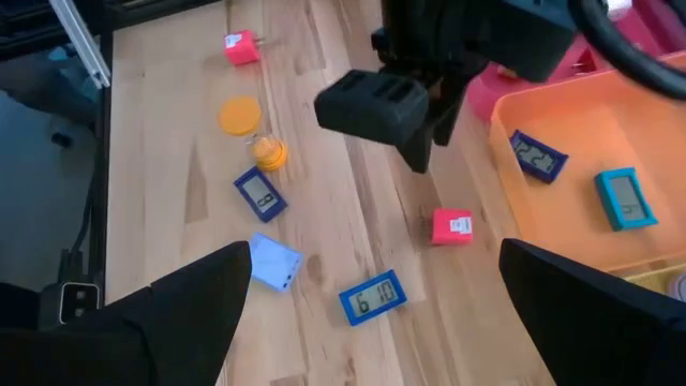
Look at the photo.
Which half of the photo should I crop off to keep the part of the orange tray seen at [606, 122], right or left?
1. right
2. left
2. left
Which way should a virtual pan shift the view, left or right, so that the red block seen at [451, 220] drifts toward the centre?
1. right
2. left
1. right
Rotate the picture 90 degrees anticlockwise: which edge, top or bottom, is the orange tray seen at [606, 122] now closer to?
1. top
2. bottom
1. top
If the camera pans steadily, which direction, right or left, keeps the red block seen at [451, 220] in view the longest?
1. right
2. left
1. right
